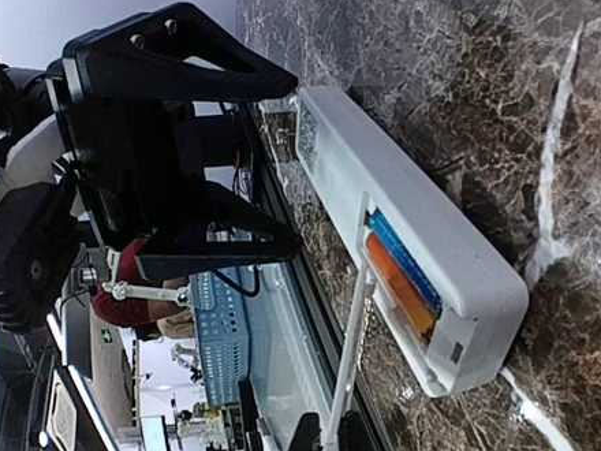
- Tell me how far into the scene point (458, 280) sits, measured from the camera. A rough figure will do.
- 10 cm
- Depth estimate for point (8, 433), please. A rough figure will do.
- 392 cm
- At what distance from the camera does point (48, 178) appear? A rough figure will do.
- 19 cm
